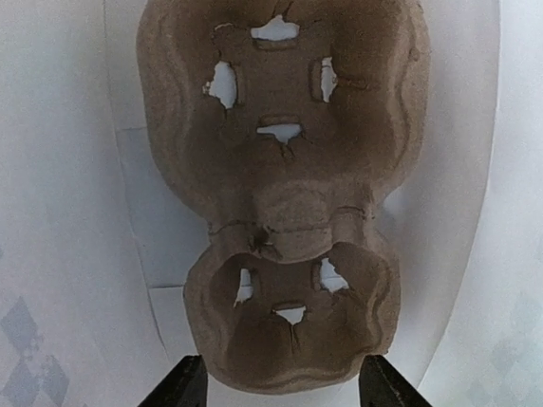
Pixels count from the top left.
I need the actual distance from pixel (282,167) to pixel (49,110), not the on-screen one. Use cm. ~13.6 centimetres
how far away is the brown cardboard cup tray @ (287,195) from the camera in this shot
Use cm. ~12.5 centimetres
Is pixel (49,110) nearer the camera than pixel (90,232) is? Yes
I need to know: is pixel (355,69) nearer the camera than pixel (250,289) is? Yes
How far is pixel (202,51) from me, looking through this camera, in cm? ~11.9 centimetres
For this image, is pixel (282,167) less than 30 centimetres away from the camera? Yes
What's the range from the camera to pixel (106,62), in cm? ~14.0 centimetres
